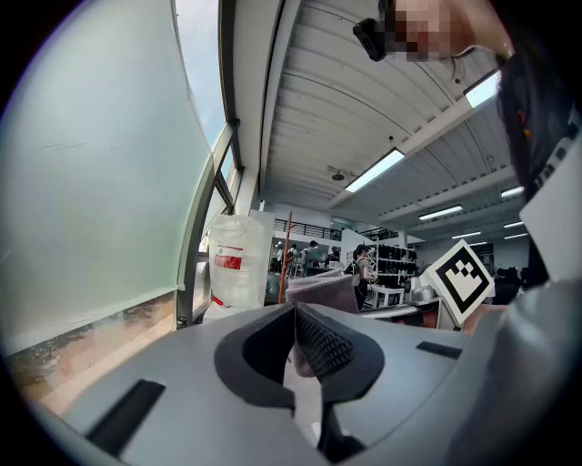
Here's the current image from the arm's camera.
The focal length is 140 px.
**Question:** Measure how far the surface at column 278, row 207 and the surface at column 231, row 269 are from each other. Report lengths in mm.
**Answer:** It's about 4092mm.

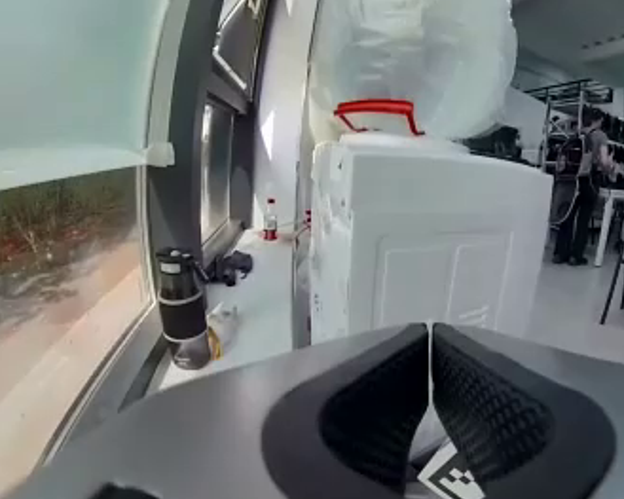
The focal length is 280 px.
**Question:** Measure how far the surface at column 429, row 33 and the surface at column 344, row 71 are from each other. Report lengths in mm.
**Answer:** It's about 115mm.

